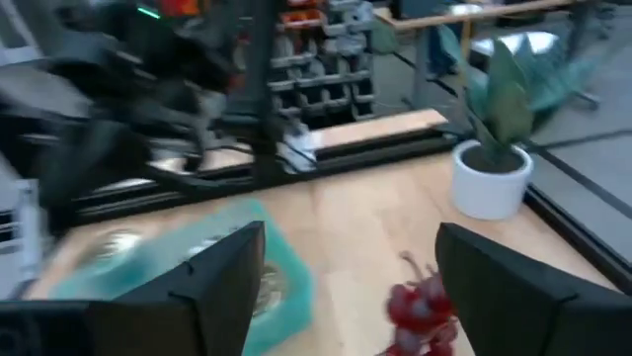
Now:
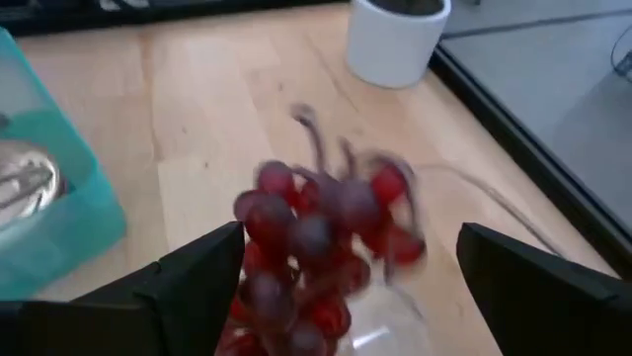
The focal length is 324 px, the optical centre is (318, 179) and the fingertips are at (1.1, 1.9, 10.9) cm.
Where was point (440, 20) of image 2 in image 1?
[525, 174]
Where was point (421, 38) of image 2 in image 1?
[508, 187]
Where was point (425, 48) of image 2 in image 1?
[514, 193]
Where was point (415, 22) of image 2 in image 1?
[502, 177]
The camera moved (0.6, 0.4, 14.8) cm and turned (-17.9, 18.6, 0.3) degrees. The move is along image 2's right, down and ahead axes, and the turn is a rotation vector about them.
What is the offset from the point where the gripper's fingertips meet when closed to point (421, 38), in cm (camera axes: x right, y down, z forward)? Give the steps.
In image 1: (508, 187)
Lens distortion: small
Without the rotation = (508, 187) rotated by (17.9, -18.6, -0.3) degrees = (389, 87)
Parallax in y = 87 − 38 = 49 px
Pixels from centre = 87 − 179 = -92 px
Depth = (focal length × move down − pixels from centre × move ahead) / parallax = (324 × 0.4 − (-92) × 14.8) / 49 = (129.6 − (-1361.6)) / 49 = 1491.2 / 49 = 30.4 cm
Right of the camera ≈ 9.7 cm
Down from the camera ≈ -13.4 cm
From the fingertips = (right, down, depth) − fingertips = (9.7, -13.4, 30.4) − (1.1, 1.9, 10.9) = (8.6, -15.3, 19.5) cm
Between the fingers? no
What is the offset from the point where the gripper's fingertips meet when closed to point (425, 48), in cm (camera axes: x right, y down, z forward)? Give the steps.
In image 1: (514, 193)
Lens distortion: small
Without the rotation = (514, 193) rotated by (17.9, -18.6, -0.3) degrees = (394, 93)
Parallax in y = 93 − 48 = 45 px
Pixels from centre = 93 − 179 = -86 px
Depth = (focal length × move down − pixels from centre × move ahead) / parallax = (324 × 0.4 − (-86) × 14.8) / 45 = (129.6 − (-1272.8)) / 45 = 1402.4 / 45 = 31.2 cm
Right of the camera = (x − centre x) × depth / focal length = (425 − 318) × 31.2 / 324 = 10.3 cm
Down from the camera = (y − centre y) × depth / focal length = (48 − 179) × 31.2 / 324 = -12.6 cm
From the fingertips = (right, down, depth) − fingertips = (10.3, -12.6, 31.2) − (1.1, 1.9, 10.9) = (9.2, -14.5, 20.3) cm
Between the fingers? no
